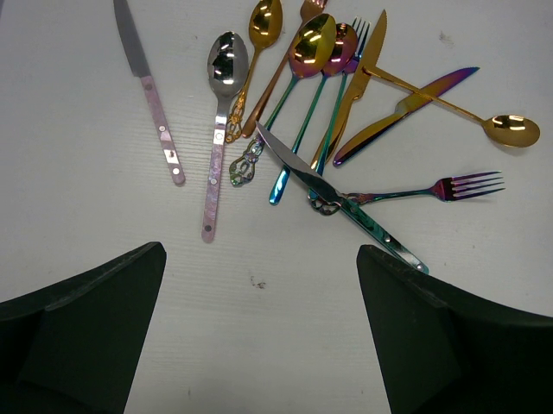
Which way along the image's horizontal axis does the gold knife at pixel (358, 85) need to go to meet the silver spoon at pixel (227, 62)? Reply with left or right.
left

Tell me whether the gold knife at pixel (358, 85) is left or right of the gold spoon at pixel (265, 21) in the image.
right

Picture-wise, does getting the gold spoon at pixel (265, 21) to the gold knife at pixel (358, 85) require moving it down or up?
down

